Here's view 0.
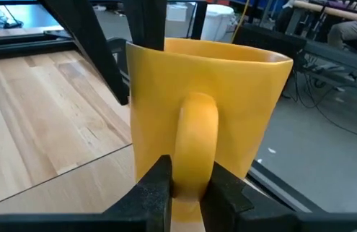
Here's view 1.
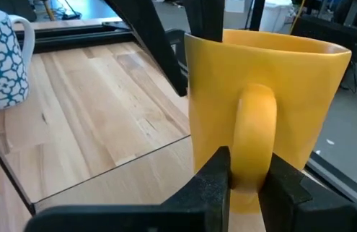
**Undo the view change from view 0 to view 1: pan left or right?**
right

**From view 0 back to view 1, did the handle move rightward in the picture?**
yes

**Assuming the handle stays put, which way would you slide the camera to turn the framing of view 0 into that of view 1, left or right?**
left

